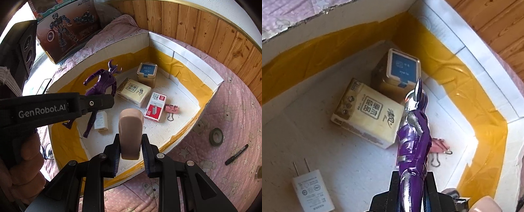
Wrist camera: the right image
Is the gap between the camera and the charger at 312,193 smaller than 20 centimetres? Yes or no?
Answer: Yes
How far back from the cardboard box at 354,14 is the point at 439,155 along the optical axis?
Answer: Estimated 11.1 centimetres.
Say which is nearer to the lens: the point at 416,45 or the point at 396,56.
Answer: The point at 396,56, by the look of it.
